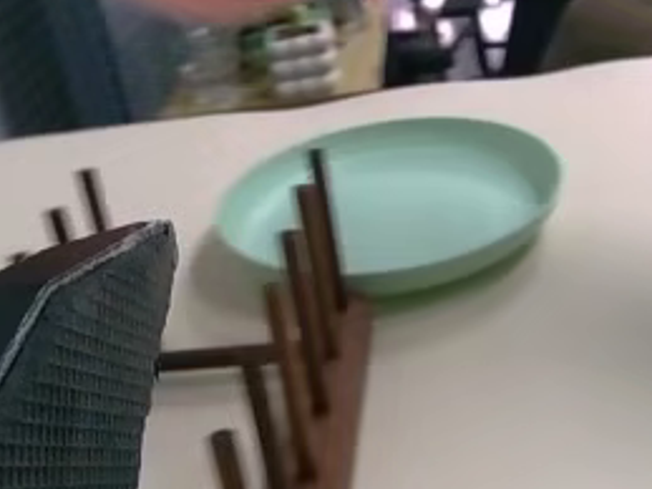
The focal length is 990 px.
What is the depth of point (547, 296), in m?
0.463
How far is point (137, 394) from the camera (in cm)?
9.1
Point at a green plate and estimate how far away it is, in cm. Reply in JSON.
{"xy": [436, 195], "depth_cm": 57.3}
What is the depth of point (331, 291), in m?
0.417
